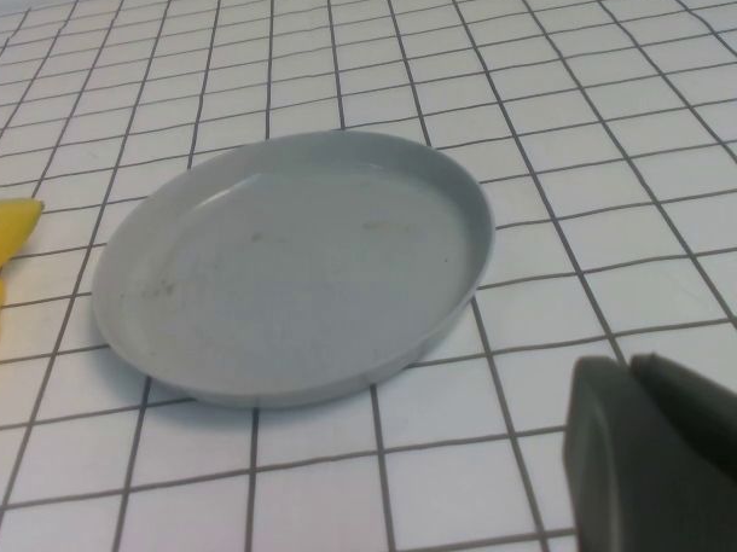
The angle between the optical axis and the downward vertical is 49°.
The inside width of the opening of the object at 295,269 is 18 cm.
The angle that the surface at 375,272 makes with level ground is 1°.
